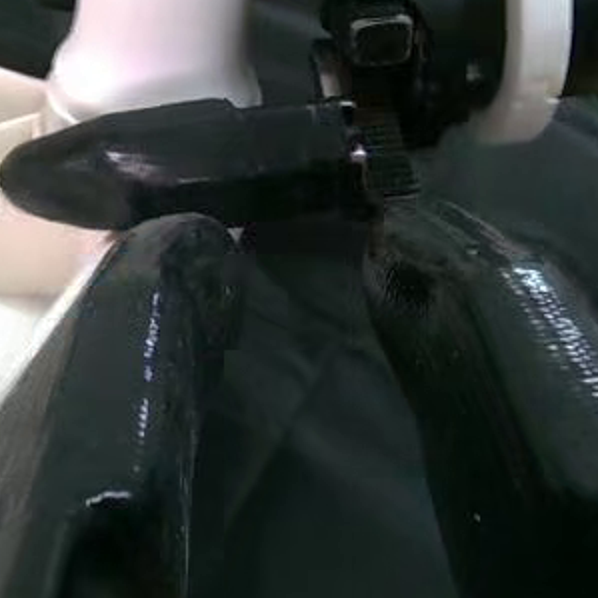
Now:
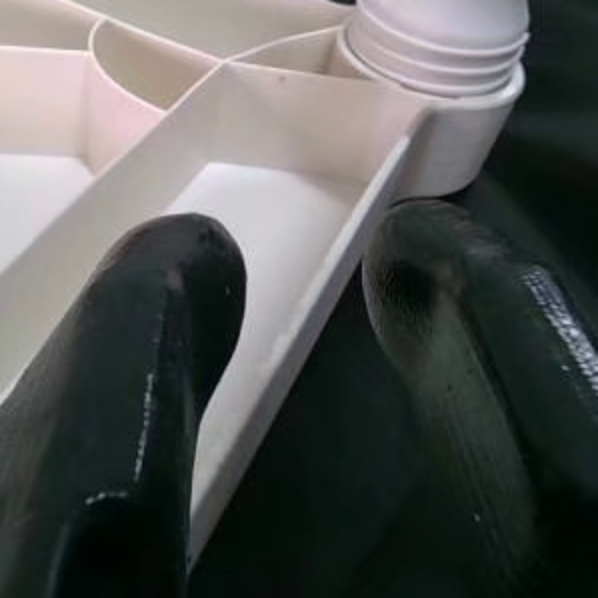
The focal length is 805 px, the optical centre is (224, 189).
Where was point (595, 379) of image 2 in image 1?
on the gripper
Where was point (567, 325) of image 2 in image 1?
on the gripper
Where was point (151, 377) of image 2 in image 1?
on the gripper
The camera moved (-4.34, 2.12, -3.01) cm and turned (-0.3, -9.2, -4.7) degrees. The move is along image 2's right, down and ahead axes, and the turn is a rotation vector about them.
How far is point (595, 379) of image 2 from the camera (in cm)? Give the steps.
Match in image 1: it moves with the camera, so can't triangulate
Depth: about 6.3 cm
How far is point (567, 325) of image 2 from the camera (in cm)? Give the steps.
Match in image 1: it moves with the camera, so can't triangulate
Depth: about 6.7 cm
